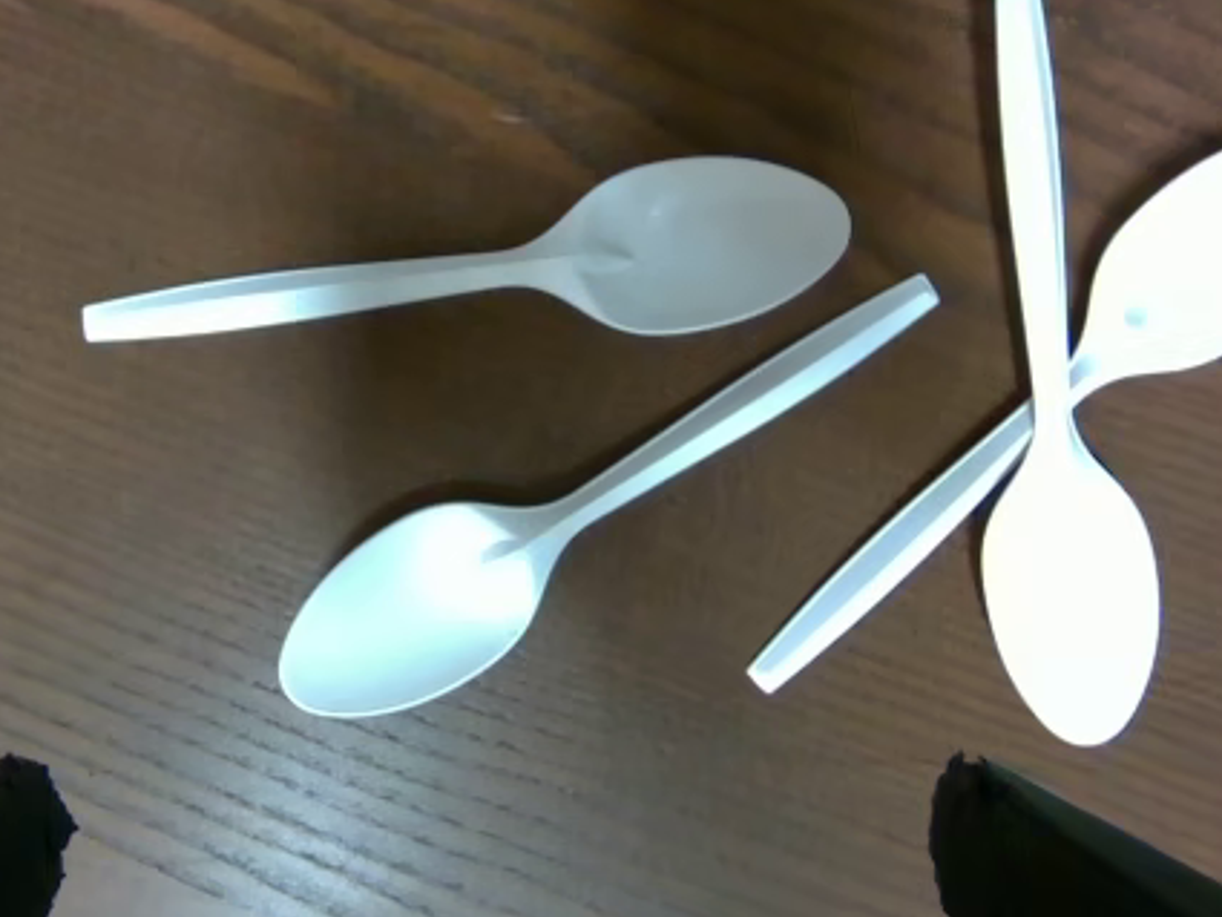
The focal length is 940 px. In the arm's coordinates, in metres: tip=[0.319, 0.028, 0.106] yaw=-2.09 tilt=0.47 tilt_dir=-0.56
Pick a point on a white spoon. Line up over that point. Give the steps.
White spoon: at (1217, 251)
Spot straight below the gripper: (470, 643)
Offset right in the picture ≈ 0.162 m
Offset up in the picture ≈ 0.088 m
Picture right, in the arm's axes = (cos(yaw), sin(yaw)) = (cos(-2.09), sin(-2.09)) = (-0.496, -0.868)
Picture up, in the arm's axes = (-sin(yaw), cos(yaw)) = (0.868, -0.496)
Move = offset right × picture right + offset up × picture up = 0.162 × (-0.496, -0.868) + 0.088 × (0.868, -0.496) = (-0.004, -0.184) m
New position = tip + move = (0.319, 0.028) + (-0.004, -0.184) = (0.315, -0.156) m
Length of the move = √((-0.004)² + (-0.184)²) = 0.184 m
Already lined up (within 0.02 m)? 0.184 ≥ 0.02, so no
